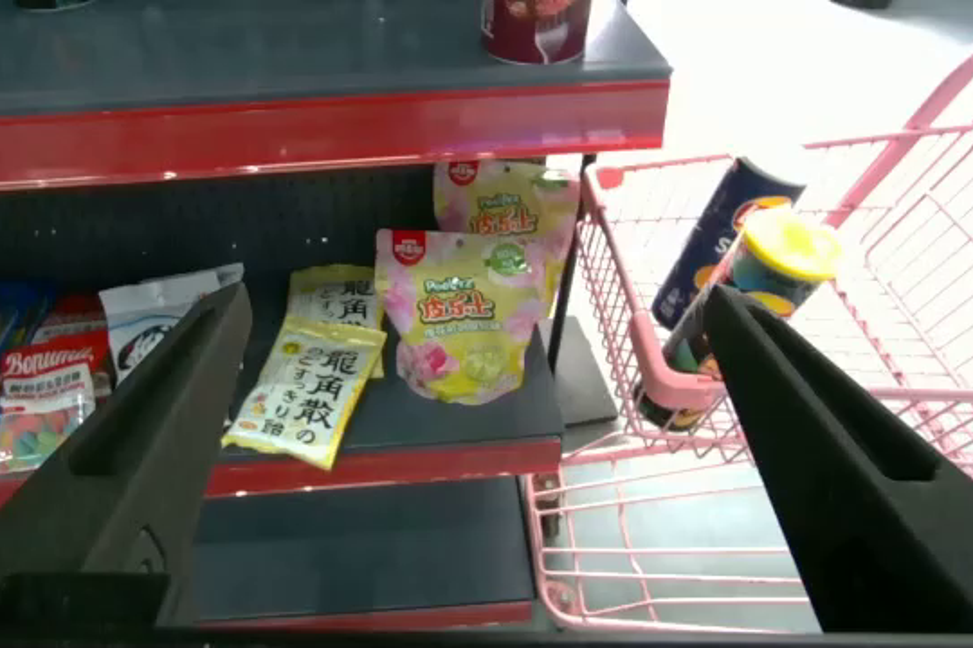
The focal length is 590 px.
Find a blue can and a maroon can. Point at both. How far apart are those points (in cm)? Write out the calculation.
Blue can: pixel (761, 186), depth: about 51.1 cm
Maroon can: pixel (532, 27), depth: about 34.4 cm
Gap in the image plane: about 23.4 cm
Depth gap = 51.1 - 34.4 = 16.7 cm
Total distance = sqrt(gap in the image plane^2 + depth gap^2) = sqrt(23.4^2 + 16.7^2) = 28.7 cm
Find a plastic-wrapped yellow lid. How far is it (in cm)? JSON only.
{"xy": [793, 243], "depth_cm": 41.4}
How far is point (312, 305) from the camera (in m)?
0.777
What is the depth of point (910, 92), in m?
2.361
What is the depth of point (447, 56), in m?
0.363
